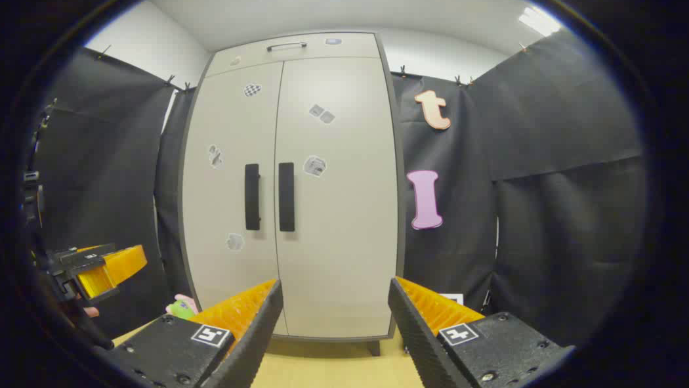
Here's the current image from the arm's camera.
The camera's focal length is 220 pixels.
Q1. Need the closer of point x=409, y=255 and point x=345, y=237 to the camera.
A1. point x=345, y=237

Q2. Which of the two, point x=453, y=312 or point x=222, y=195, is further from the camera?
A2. point x=222, y=195

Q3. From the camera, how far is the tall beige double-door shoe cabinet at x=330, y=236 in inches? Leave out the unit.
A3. 16

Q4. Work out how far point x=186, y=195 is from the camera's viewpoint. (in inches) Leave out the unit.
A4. 16

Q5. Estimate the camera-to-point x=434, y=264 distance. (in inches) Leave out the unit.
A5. 37

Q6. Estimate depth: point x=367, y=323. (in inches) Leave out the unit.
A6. 17

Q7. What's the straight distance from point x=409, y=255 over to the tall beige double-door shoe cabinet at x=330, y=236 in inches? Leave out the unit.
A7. 26

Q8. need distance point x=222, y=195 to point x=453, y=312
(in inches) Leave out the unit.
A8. 19

